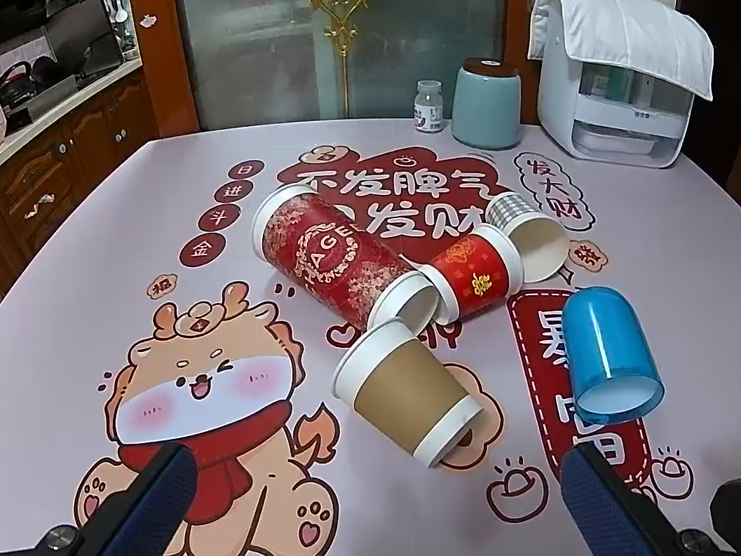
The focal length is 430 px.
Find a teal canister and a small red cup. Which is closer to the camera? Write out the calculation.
Teal canister: pixel (487, 91), depth ≈ 56.2 cm
Small red cup: pixel (479, 271), depth ≈ 34.1 cm
Compare the depths: 34.1 < 56.2
Closer to the camera: small red cup
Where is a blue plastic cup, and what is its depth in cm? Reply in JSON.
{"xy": [615, 382], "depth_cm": 27.1}
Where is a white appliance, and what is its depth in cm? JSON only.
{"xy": [627, 66], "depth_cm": 46.1}
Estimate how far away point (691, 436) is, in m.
0.279
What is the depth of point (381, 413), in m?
0.267
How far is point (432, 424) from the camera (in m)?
0.251
